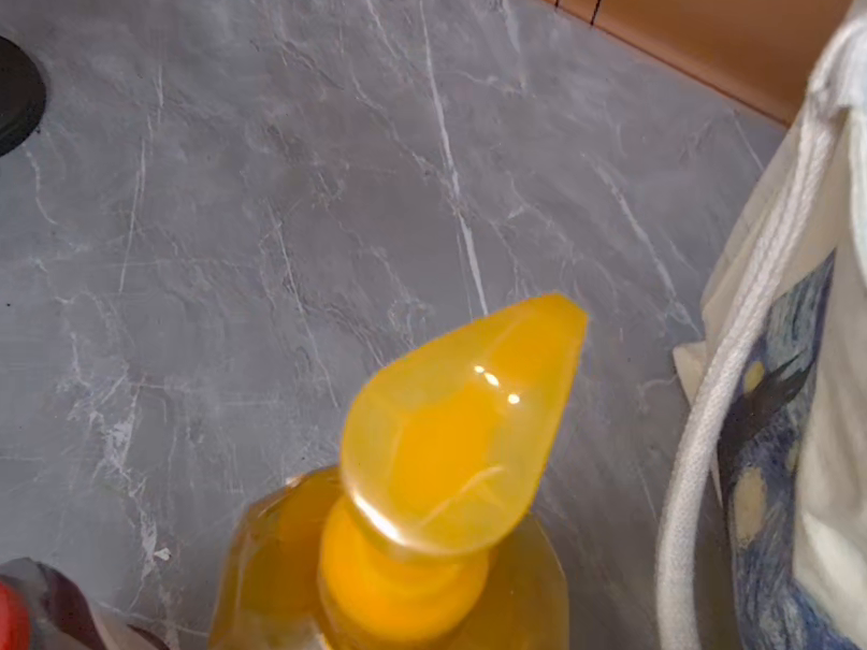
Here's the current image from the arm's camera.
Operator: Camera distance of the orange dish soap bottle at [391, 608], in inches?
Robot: 5.4 in
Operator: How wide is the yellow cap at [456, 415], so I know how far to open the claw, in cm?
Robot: 3.1 cm
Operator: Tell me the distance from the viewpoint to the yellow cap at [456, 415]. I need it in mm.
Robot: 112 mm
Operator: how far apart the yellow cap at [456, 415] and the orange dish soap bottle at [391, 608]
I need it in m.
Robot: 0.044 m
